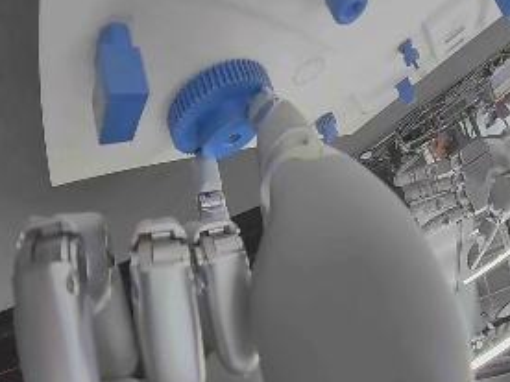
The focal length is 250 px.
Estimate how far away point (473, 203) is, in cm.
31.9
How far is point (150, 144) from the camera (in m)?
0.132
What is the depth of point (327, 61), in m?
0.150
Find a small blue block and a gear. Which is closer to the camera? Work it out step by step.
Small blue block: pixel (122, 80), depth ≈ 6.0 cm
Gear: pixel (215, 109), depth ≈ 11.6 cm
Compare the depths: 6.0 < 11.6
Closer: small blue block
